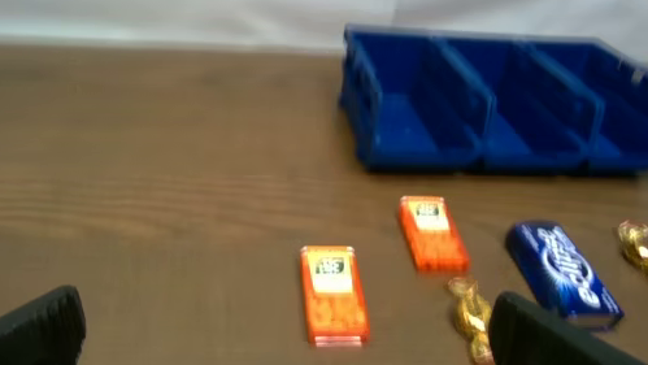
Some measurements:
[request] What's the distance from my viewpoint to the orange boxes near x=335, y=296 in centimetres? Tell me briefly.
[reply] Approximately 27.3 cm.
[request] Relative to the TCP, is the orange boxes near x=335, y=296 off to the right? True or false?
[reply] True
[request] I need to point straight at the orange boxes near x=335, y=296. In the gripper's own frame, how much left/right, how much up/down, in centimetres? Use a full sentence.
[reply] It's 2.9 cm right and 12.6 cm down in the gripper's frame.
